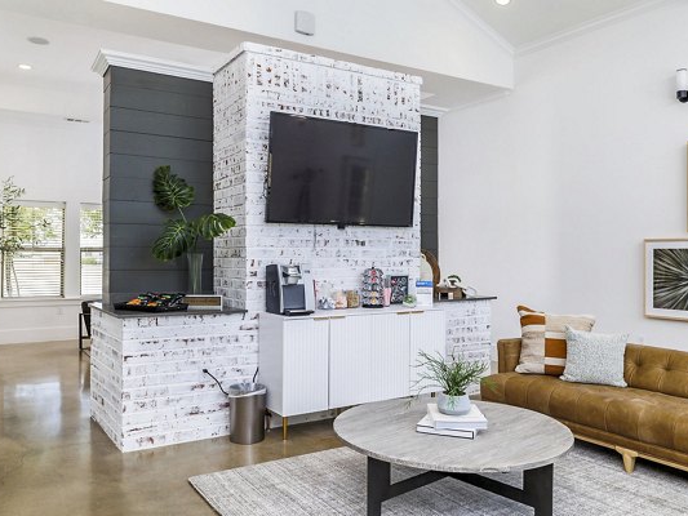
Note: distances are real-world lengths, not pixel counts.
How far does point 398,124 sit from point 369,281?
137 cm

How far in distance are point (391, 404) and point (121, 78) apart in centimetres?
325

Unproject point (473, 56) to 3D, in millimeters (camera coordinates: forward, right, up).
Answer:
(6194, 1371, 2149)

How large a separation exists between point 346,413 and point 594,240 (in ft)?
11.9

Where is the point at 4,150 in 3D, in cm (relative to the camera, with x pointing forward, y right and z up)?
(798, -475, 151)

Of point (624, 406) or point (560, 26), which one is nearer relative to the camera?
point (624, 406)

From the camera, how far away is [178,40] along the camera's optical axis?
5089mm

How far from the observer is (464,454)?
2.46 m

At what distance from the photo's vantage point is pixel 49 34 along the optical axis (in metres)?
5.72

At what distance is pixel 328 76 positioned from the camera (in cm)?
453

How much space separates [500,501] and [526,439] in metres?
0.46

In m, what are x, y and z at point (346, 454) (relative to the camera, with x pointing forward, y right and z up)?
(3.60, 0.02, -1.22)

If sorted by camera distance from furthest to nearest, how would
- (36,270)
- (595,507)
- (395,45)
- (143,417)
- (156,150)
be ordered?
(36,270)
(395,45)
(156,150)
(143,417)
(595,507)

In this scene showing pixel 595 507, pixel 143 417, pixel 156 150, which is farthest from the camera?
pixel 156 150

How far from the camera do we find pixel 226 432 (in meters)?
4.04

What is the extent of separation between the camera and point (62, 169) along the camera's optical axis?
840 centimetres

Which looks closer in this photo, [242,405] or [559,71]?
[242,405]

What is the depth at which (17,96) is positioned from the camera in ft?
24.8

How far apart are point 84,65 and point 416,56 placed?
3.87m

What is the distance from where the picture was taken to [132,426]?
12.1ft

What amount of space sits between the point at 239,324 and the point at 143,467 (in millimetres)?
1141

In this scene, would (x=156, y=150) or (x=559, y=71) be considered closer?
(x=156, y=150)

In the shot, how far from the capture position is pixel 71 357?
274 inches
